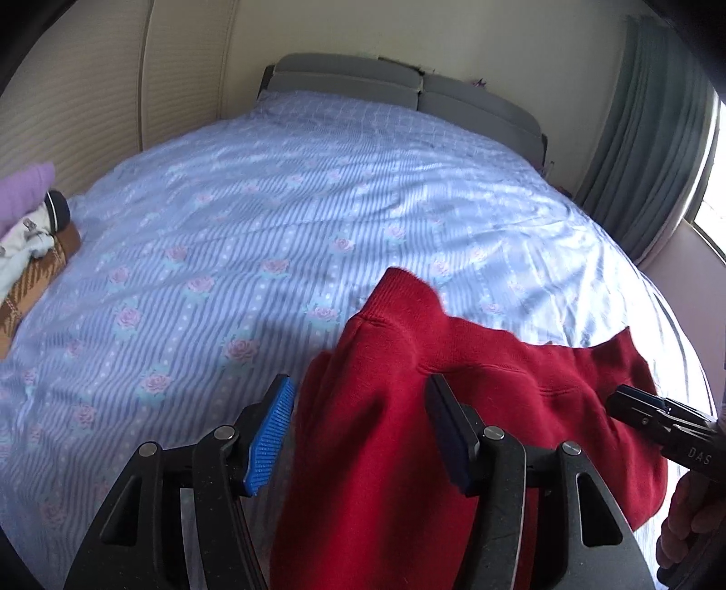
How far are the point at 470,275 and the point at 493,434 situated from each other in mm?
231

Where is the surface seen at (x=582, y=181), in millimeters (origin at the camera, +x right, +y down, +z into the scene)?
(1905, -1079, 1604)

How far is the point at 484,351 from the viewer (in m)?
0.17

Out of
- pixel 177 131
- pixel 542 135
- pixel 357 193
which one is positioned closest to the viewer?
pixel 357 193

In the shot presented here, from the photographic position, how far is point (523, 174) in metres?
0.99

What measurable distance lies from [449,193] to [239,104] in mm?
1928

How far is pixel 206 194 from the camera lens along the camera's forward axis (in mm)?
314

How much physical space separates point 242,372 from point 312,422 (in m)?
0.08

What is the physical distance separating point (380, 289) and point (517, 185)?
81.5 cm

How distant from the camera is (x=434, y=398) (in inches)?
3.88

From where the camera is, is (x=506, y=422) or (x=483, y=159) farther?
(x=483, y=159)

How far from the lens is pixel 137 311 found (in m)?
0.17

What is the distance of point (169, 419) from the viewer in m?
0.13

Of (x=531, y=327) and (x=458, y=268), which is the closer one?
(x=531, y=327)

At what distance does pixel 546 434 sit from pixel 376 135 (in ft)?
3.07

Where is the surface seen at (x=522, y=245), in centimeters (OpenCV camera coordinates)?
(24.6, -9.5, 35.8)

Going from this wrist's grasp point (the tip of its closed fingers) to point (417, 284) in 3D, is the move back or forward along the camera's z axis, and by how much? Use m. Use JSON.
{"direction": "forward", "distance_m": 0.038}

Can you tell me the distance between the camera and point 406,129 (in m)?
0.94

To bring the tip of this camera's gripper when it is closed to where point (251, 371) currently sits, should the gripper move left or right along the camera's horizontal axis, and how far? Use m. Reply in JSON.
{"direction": "left", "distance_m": 0.069}

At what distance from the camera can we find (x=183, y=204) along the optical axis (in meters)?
0.29

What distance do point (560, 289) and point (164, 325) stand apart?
0.43 meters

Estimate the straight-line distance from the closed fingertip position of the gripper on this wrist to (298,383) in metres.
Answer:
0.06

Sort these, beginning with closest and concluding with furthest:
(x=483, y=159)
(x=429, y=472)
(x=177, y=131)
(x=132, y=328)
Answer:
1. (x=429, y=472)
2. (x=132, y=328)
3. (x=483, y=159)
4. (x=177, y=131)

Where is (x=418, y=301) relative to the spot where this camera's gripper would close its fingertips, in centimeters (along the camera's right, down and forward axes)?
(3.6, -3.9, 3.4)

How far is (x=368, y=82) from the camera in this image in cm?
120.2

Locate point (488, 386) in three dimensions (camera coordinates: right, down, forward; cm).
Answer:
(7.3, 4.4, 14.1)

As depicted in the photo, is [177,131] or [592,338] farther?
[177,131]
